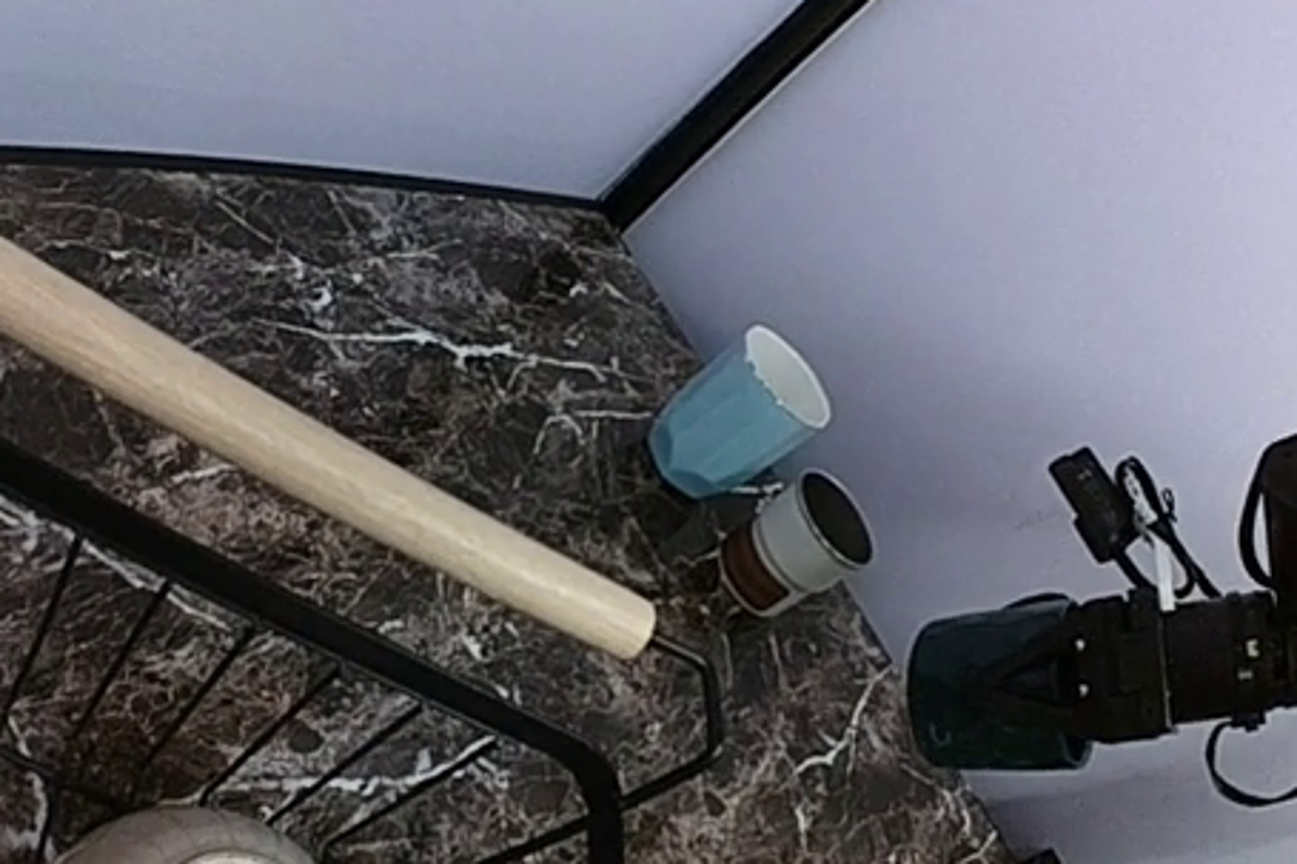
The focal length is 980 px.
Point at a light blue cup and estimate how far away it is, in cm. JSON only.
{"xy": [753, 406], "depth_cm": 62.2}
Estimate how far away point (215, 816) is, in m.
0.27
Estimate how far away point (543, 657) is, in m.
0.51
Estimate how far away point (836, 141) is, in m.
0.82
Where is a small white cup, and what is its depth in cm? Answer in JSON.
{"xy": [805, 537], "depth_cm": 62.2}
